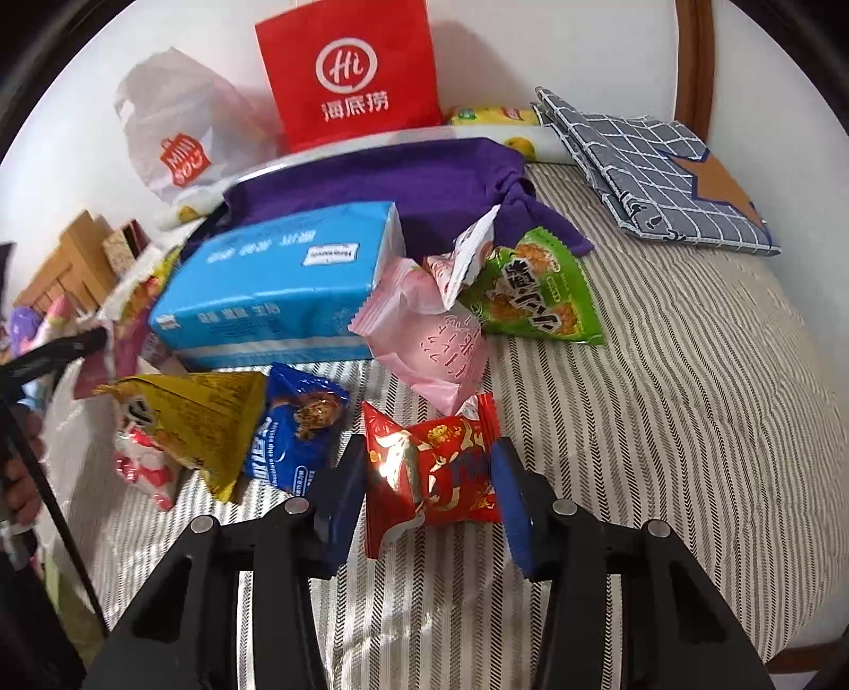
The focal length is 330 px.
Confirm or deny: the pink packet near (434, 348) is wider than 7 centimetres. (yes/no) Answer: no
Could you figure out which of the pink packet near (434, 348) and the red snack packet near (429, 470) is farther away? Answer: the pink packet
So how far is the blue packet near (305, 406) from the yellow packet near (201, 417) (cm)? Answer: 5.1 centimetres
